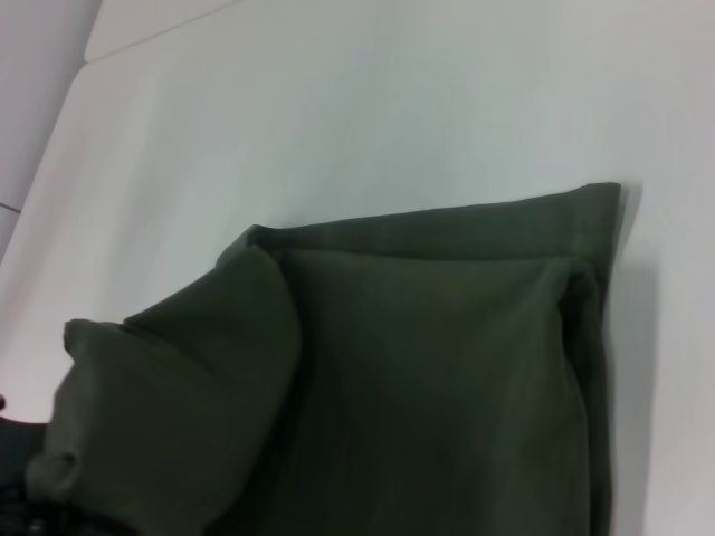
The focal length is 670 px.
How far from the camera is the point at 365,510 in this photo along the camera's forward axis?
0.327m

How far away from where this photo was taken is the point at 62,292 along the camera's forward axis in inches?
26.43

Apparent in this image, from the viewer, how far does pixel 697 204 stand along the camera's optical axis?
0.878ft

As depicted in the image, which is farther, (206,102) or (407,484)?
(206,102)

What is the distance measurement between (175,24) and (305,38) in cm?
24.5

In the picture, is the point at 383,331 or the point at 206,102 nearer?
the point at 383,331

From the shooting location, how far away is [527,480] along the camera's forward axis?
0.274 meters

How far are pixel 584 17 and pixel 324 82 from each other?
0.625 feet

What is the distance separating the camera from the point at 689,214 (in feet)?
0.881

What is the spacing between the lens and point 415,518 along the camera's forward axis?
0.307 meters

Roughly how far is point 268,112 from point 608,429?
345mm

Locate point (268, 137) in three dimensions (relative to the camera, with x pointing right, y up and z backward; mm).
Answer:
(-69, 97, -494)

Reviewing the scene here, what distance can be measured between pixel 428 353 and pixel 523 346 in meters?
0.052

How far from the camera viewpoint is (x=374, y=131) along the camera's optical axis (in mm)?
416

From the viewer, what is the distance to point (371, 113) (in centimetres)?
42.4

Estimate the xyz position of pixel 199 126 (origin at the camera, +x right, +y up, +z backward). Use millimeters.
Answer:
(-140, 122, -578)

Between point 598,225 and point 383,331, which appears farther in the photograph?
point 383,331
